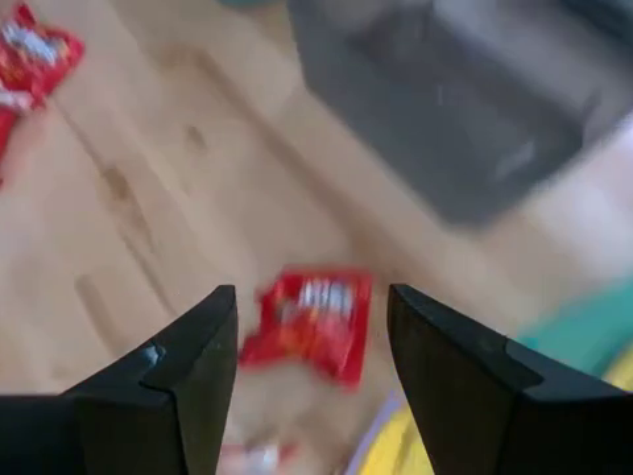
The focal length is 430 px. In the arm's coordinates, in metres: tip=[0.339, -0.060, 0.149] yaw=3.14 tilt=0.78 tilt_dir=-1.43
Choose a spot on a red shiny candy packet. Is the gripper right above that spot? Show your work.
Red shiny candy packet: at (310, 321)
Going straight down, the gripper lands at: (338, 369)
Offset right in the image ≈ -0.014 m
Offset up in the image ≈ 0.025 m
Image right, in the arm's axes = (cos(yaw), sin(yaw)) = (cos(3.14), sin(3.14)) = (-1.000, 0.002)
Image up, in the arm's axes = (-sin(yaw), cos(yaw)) = (-0.002, -1.000)
Move = offset right · image right + offset up · image up = -0.014 · (-1.000, 0.002) + 0.025 · (-0.002, -1.000) = (0.014, -0.025) m
New position = tip + move = (0.339, -0.060) + (0.014, -0.025) = (0.353, -0.085) m
Distance to move = √(0.014² + (-0.025)²) = 0.029 m
Lined up (within 0.02 m)? 0.029 ≥ 0.02, so no
